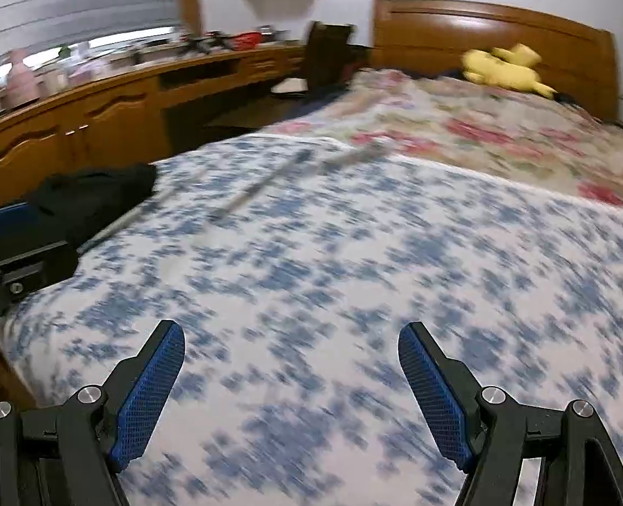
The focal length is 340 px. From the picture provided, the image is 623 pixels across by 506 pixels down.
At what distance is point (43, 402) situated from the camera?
12.6 cm

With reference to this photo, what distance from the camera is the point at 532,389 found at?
0.442 ft

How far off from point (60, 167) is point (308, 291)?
1.02m

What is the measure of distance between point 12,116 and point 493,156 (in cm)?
108.7

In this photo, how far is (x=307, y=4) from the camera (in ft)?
5.37

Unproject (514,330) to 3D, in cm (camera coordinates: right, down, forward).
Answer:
(11.4, 4.4, 17.0)

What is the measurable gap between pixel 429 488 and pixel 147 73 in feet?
4.14

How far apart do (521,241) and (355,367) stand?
18.5cm

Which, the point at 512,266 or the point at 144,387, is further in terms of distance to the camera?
the point at 512,266

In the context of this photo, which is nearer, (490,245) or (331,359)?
(331,359)

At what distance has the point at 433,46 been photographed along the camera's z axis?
4.486 ft

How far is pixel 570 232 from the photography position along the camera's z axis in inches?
10.14

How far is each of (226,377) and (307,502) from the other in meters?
0.07

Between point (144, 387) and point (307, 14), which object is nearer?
point (144, 387)

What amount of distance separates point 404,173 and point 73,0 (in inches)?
62.30

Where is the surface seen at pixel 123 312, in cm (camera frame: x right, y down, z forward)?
(-11.2, 3.6, 18.7)

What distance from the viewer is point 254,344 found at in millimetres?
171

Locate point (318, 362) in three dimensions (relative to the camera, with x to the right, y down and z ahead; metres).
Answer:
(0.004, 0.052, 0.161)

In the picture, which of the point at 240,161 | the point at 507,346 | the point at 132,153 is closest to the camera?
the point at 507,346

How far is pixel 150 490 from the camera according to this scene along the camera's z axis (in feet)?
0.33

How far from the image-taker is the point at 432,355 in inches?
3.43

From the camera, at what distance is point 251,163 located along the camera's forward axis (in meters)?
0.40

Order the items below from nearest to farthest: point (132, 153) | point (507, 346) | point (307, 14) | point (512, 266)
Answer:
point (507, 346), point (512, 266), point (132, 153), point (307, 14)
